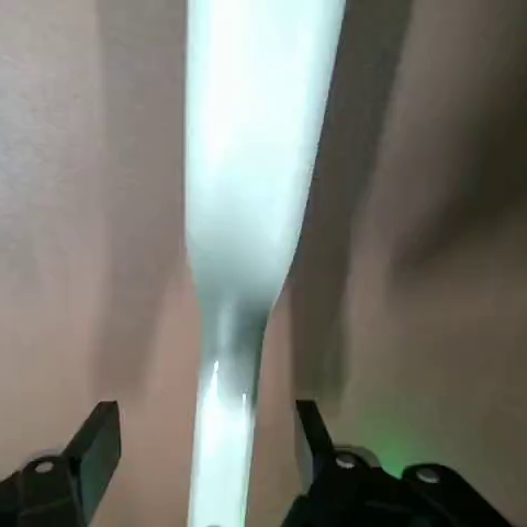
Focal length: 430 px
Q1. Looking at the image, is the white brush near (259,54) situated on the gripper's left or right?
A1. I'm going with right.

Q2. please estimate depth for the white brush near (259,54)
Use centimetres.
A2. The camera is 11.4 cm from the white brush near (259,54).

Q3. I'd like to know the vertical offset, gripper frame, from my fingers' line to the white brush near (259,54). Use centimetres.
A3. Nudge it 11.6 cm up.

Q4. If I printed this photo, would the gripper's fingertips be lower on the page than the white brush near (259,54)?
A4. Yes.

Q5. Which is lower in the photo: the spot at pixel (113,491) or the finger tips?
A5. The spot at pixel (113,491) is lower in the photo.

